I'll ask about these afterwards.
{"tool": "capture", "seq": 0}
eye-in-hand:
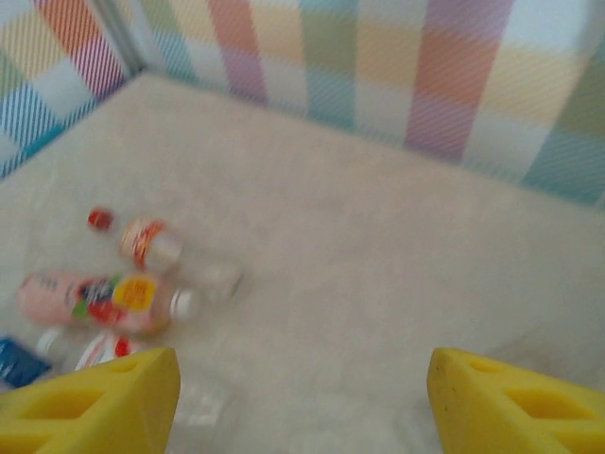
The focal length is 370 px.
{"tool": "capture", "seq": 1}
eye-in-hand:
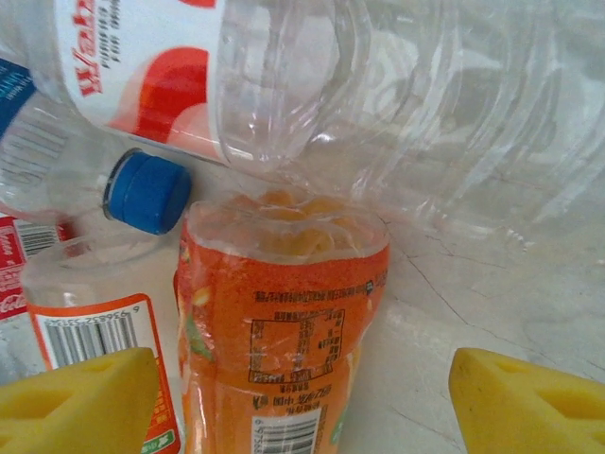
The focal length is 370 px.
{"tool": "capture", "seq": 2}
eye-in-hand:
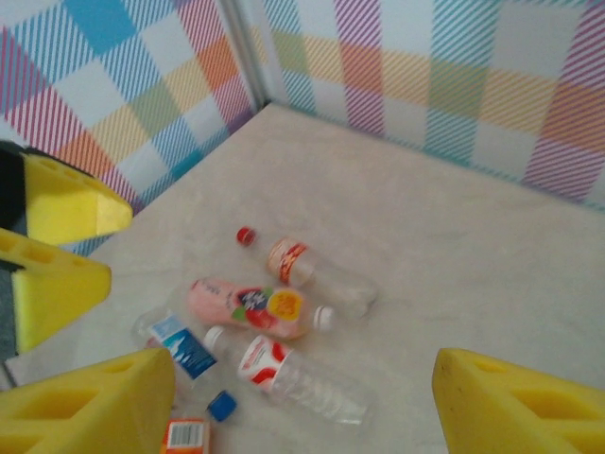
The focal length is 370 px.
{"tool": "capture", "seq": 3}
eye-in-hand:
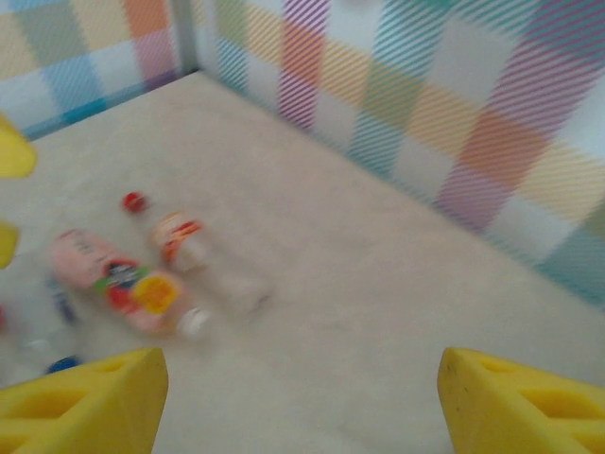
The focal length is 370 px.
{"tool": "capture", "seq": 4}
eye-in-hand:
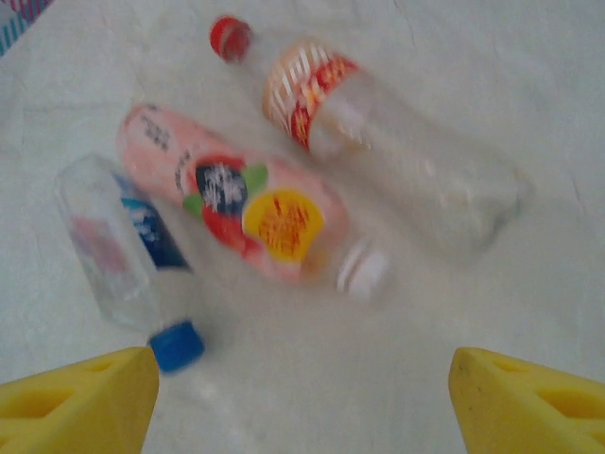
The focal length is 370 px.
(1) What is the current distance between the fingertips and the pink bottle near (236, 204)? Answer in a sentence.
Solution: It measures 12.8 centimetres.
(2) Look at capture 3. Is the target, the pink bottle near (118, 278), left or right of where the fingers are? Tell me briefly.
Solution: From what I can see, left.
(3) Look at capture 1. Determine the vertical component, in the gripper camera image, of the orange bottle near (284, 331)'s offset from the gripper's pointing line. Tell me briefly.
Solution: Estimate: 1.1 centimetres up.
